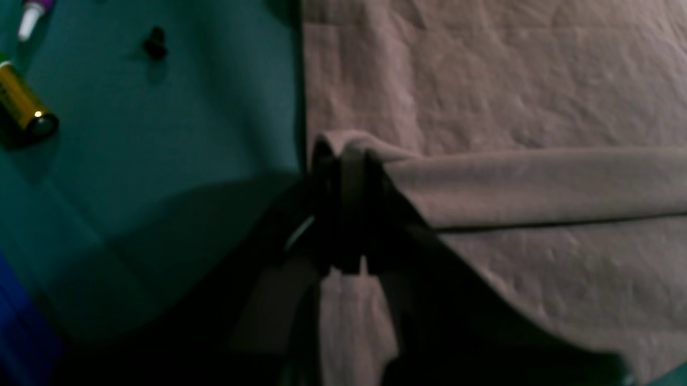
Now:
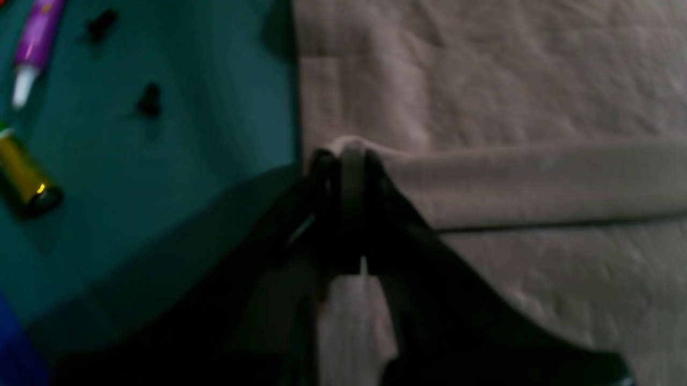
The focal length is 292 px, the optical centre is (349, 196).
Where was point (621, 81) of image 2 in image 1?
[558, 71]
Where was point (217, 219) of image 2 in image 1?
[222, 157]
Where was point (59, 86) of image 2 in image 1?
[58, 22]
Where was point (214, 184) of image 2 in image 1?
[220, 126]
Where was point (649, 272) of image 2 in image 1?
[576, 217]
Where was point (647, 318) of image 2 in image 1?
[574, 251]
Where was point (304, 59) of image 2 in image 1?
[306, 24]
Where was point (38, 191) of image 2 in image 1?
[37, 115]
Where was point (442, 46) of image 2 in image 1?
[423, 28]
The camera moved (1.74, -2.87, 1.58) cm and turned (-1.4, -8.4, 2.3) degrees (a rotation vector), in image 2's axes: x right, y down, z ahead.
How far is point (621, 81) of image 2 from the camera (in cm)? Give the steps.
In image 1: (558, 71)
Lens distortion: small
With the camera's turn undone = (558, 71) rotated by (1.4, 8.4, -2.3) degrees = (628, 35)
Shift in y = 35 - 81 = -46 px
Pixels from centre = 35 - 196 = -161 px
Depth = (focal length · move down - pixels from centre · move ahead) / shift = (292 · (-2.87) - (-161) · 1.58) / (-46) = (-838.04 - (-254.38)) / (-46) = -583.66 / (-46) = 12.7 cm
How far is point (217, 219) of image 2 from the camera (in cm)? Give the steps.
In image 1: (222, 157)
Lens distortion: small
With the camera's turn undone = (222, 157) rotated by (1.4, 8.4, -2.3) degrees = (268, 156)
Shift in y = 156 - 219 = -63 px
Pixels from centre = 156 - 196 = -40 px
Depth = (focal length · move down - pixels from centre · move ahead) / shift = (292 · (-2.87) - (-40) · 1.58) / (-63) = (-838.04 - (-63.2)) / (-63) = -774.84 / (-63) = 12.3 cm
